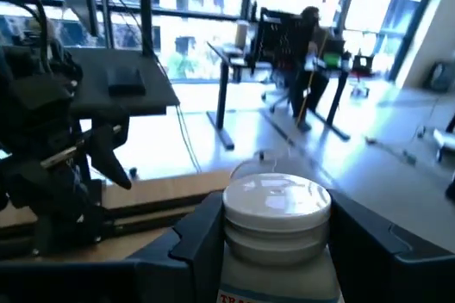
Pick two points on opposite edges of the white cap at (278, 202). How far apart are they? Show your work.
True size ~ 3.5 cm
Endpoints: (223, 202), (330, 202)
Size in pixels = 330 - 223 = 107 px
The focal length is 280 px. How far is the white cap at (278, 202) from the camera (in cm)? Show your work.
Distance from the camera = focal length * true size / size in pixels = 280 * 3.5 / 107 = 9.2 cm
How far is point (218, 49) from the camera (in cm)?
241.7
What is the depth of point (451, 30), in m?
4.403
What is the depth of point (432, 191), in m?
2.415
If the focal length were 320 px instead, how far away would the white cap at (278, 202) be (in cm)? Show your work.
Distance from the camera = focal length * true size / size in pixels = 320 * 3.5 / 107 = 10.5 cm
